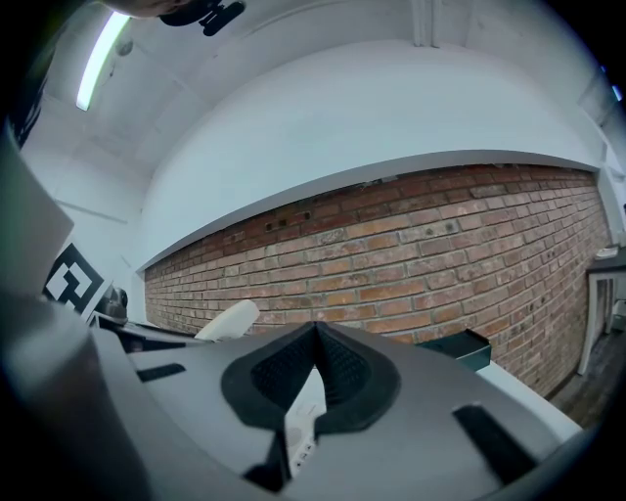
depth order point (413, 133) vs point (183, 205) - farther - point (183, 205)
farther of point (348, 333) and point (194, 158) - point (194, 158)
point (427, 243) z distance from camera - 45cm
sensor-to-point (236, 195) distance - 60cm
